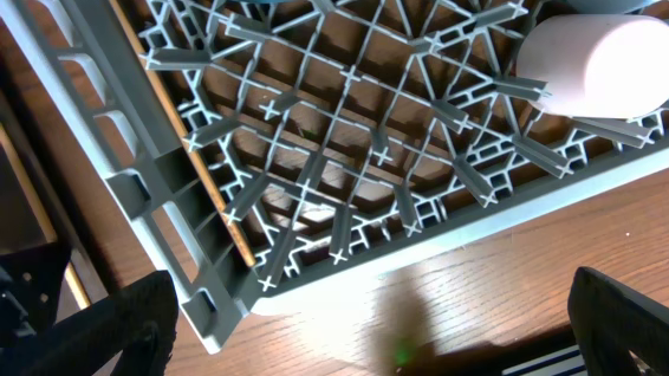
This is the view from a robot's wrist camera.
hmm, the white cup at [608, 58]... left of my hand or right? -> Right, I think.
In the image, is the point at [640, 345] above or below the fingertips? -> The point at [640, 345] appears below the fingertips in the image.
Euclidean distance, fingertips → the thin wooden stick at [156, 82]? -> About 27.5 cm from the thin wooden stick at [156, 82].
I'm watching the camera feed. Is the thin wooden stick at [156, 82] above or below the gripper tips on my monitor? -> In the image, the thin wooden stick at [156, 82] is above the gripper tips.
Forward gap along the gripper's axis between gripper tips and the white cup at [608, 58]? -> Roughly 14.7 cm.
